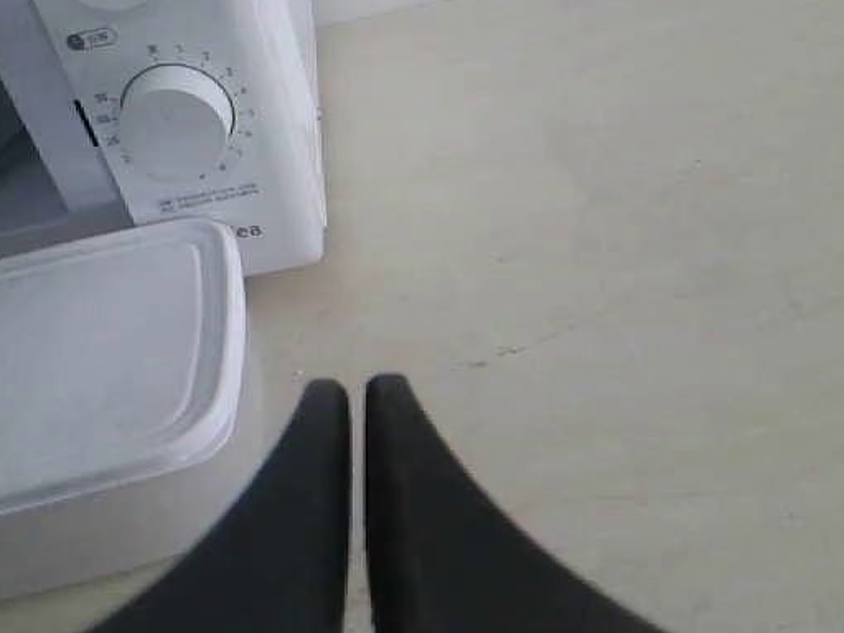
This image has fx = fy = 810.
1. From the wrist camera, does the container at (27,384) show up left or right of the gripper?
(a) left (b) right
a
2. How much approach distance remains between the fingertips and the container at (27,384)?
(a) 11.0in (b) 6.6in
b
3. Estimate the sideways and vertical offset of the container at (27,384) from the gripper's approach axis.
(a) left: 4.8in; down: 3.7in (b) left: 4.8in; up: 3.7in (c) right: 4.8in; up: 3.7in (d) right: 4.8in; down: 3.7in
a
